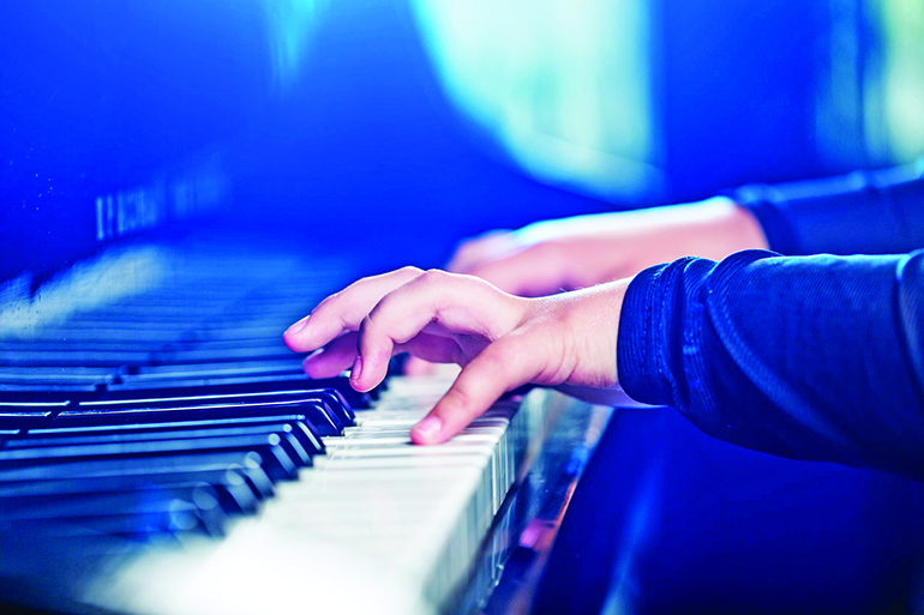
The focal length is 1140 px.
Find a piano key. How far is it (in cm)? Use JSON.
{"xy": [174, 426], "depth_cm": 33.4}
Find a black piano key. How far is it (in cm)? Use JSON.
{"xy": [165, 435], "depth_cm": 32.5}
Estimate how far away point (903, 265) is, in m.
0.336
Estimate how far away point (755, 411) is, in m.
0.355
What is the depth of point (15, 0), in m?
0.350
